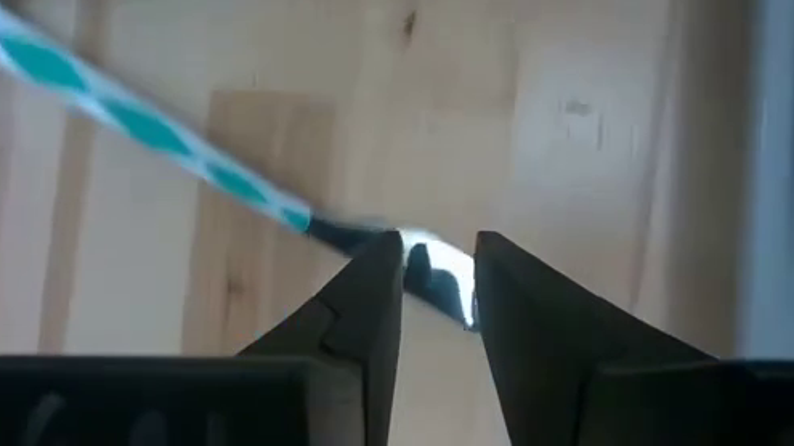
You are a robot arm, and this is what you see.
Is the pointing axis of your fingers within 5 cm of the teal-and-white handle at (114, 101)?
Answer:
no
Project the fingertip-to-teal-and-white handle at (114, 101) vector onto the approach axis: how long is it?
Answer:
5 cm
